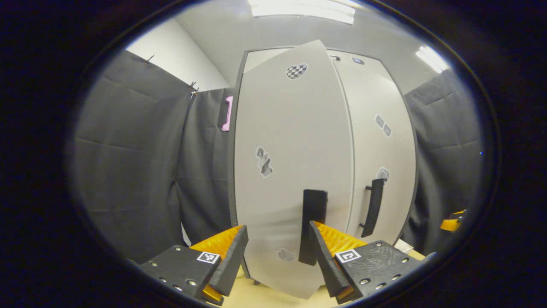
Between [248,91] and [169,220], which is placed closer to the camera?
[248,91]

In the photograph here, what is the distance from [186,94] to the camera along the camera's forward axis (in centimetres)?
90.5

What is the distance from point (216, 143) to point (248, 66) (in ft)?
2.12

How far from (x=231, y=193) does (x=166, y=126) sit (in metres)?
0.83

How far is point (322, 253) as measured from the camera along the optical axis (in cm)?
7.5

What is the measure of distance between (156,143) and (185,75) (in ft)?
3.69

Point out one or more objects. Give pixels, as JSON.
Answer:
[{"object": "black bar handle", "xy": [312, 214]}, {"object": "tall pale-grey cabinet", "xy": [324, 140]}]

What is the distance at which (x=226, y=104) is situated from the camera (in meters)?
0.94

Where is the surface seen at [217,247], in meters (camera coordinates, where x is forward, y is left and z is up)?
(0.085, 0.047, -0.087)

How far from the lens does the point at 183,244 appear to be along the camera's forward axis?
626 millimetres

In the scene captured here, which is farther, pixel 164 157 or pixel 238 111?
pixel 164 157

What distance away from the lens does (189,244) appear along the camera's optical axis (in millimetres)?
683

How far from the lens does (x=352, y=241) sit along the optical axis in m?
0.08

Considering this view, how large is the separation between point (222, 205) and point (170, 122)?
0.77 m

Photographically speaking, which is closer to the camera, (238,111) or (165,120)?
(238,111)

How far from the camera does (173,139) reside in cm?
78.9

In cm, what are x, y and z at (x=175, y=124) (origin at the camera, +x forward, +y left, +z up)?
(81.0, 73.1, 27.3)

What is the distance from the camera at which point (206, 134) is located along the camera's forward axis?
883 mm
